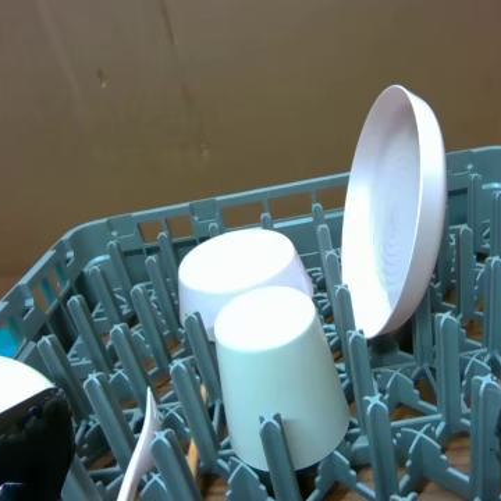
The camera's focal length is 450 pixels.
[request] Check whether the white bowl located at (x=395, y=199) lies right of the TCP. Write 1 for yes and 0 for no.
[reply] 1
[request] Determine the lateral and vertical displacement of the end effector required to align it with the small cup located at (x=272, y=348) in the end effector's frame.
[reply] left by 0.7cm, down by 6.8cm
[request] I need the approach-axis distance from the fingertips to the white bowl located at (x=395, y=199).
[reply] 26.6cm
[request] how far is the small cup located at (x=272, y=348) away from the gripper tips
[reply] 13.2cm
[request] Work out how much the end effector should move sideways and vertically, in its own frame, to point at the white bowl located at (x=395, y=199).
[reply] right by 8.4cm, down by 4.1cm
